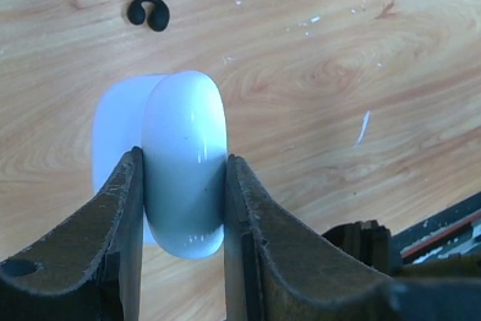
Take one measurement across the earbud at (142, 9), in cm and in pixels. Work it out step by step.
True size: about 2.6 cm
Edge pixels: (129, 5), (168, 18)
Size in the image = sqrt((168 - 129)^2 + (18 - 5)^2) = 41 px
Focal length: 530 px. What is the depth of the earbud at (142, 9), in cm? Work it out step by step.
Depth = focal length * true size / size in the image = 530 * 2.6 / 41 = 33.6 cm
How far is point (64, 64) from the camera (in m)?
0.327
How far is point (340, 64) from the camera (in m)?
0.426
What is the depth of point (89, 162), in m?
0.348
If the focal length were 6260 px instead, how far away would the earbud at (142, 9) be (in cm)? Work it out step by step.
Depth = focal length * true size / size in the image = 6260 * 2.6 / 41 = 397.0 cm
